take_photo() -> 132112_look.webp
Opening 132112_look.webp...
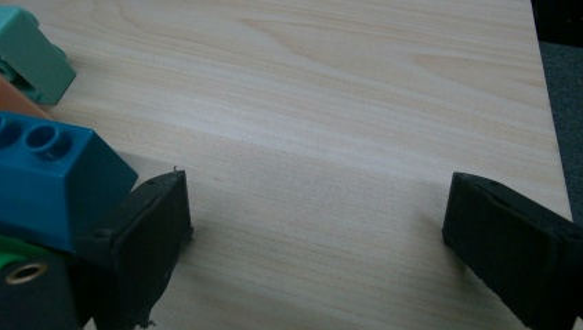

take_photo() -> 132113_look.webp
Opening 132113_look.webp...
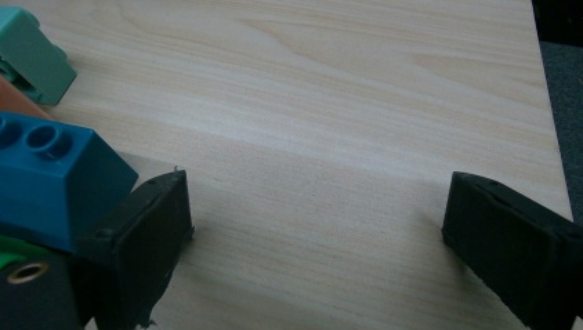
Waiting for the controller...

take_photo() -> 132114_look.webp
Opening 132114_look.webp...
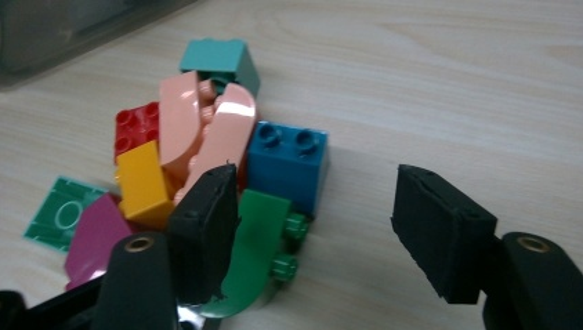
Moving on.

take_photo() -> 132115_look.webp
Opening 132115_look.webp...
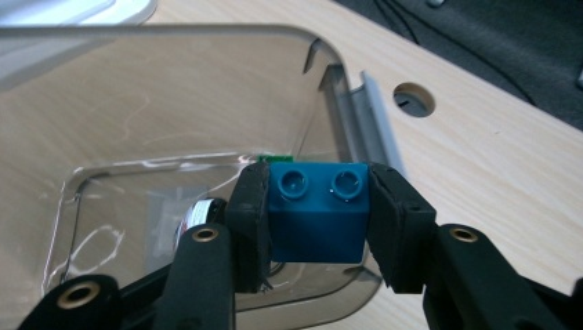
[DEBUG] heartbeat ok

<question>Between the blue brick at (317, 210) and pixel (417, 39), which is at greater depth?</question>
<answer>pixel (417, 39)</answer>
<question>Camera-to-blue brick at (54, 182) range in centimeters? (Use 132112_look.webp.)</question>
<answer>7.8</answer>
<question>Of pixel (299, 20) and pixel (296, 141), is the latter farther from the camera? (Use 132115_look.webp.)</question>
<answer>no</answer>
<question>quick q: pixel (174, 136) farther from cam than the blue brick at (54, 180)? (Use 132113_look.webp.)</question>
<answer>yes</answer>
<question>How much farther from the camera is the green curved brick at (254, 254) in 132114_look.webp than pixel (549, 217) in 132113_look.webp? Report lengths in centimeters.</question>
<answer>5.1</answer>
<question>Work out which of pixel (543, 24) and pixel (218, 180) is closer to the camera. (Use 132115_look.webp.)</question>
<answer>pixel (218, 180)</answer>
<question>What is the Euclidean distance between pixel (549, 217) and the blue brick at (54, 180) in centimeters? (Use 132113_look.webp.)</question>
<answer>11.7</answer>
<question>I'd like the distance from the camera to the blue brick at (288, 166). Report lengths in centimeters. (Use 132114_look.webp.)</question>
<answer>12.3</answer>
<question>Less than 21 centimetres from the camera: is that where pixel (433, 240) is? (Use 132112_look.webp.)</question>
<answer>yes</answer>
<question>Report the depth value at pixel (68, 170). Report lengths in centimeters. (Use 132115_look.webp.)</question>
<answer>26.2</answer>
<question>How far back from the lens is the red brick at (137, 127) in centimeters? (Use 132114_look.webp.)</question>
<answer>15.4</answer>
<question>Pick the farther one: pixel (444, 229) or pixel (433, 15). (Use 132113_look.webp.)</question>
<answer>pixel (433, 15)</answer>
